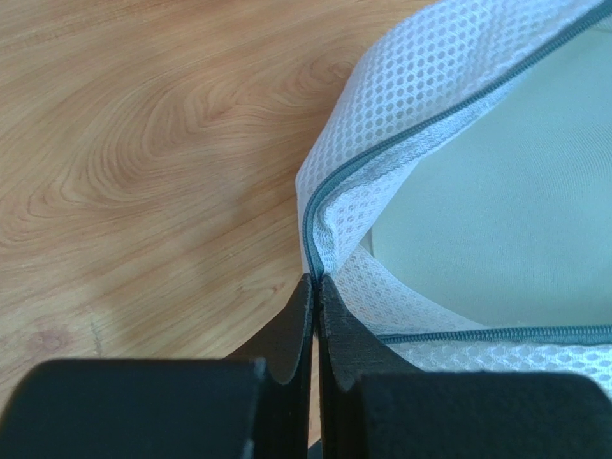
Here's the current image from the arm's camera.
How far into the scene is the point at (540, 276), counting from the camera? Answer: approximately 6.1 inches
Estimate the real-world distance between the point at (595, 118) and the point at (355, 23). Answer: approximately 5.7 inches
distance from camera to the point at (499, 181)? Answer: approximately 6.6 inches
